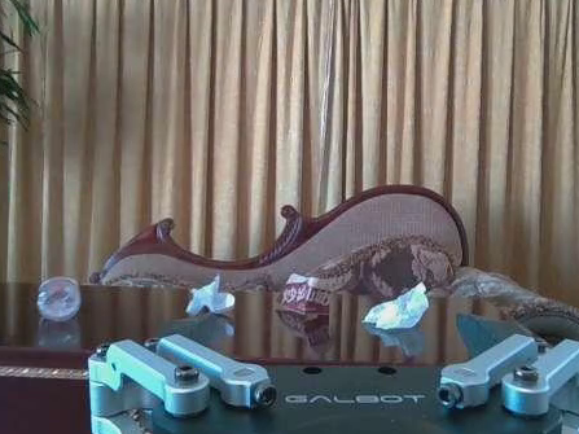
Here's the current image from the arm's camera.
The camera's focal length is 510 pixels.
Tell me the distance from the viewpoint to the spot at column 362, row 268.
A. 4.0 meters B. 8.0 meters C. 2.0 meters D. 1.0 meters

C. 2.0 meters

How far off is the spot at column 295, row 39 from whoever took this picture?
A. 1.5 meters B. 2.8 meters

B. 2.8 meters

Tell me the distance from the camera to the spot at column 7, row 39.
A. 1.7 meters B. 1.1 meters C. 2.5 meters D. 3.6 meters

C. 2.5 meters

Distance of the spot at column 257, row 90 from the lens?
A. 4.6 meters B. 2.8 meters

B. 2.8 meters

Find the real distance, not the image one, between the spot at column 295, row 39 and the spot at column 466, row 51.
A. 0.5 meters B. 1.0 meters C. 2.0 meters

B. 1.0 meters

